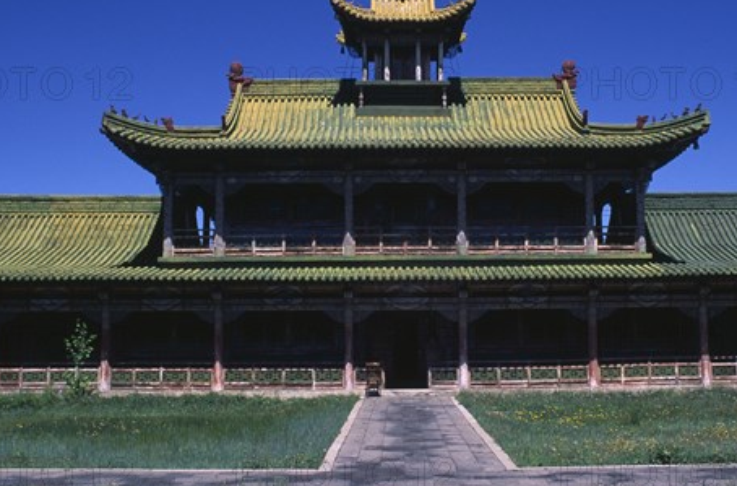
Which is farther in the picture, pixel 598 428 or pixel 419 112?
pixel 419 112

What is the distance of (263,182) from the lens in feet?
98.2

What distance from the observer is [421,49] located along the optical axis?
34.8m

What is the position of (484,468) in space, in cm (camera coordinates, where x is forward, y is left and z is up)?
(1330, -181, -351)

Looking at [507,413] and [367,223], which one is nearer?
[507,413]

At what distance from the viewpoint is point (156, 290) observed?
28.9 meters

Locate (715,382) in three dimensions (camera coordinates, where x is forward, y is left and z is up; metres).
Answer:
(28.17, -11.50, -4.63)

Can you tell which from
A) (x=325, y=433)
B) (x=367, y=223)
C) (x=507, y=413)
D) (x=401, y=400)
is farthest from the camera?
(x=367, y=223)

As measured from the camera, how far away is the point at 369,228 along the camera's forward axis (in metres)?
30.1

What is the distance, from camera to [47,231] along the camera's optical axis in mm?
33301

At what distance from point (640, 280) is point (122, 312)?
56.4 ft

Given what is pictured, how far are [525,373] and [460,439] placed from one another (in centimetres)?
1157

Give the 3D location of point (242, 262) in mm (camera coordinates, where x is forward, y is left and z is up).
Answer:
(29418, 4275, -663)

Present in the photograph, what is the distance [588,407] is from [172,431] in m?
11.0

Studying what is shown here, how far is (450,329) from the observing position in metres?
30.1

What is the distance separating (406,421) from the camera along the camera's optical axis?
2054 centimetres

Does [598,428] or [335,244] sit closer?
[598,428]

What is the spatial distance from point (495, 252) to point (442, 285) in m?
2.48

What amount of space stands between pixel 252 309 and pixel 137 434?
35.7 feet

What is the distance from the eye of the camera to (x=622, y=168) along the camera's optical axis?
1179 inches

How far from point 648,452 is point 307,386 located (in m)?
15.5

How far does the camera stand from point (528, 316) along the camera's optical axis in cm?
3023

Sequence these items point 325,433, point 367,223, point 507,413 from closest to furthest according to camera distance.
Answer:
point 325,433
point 507,413
point 367,223
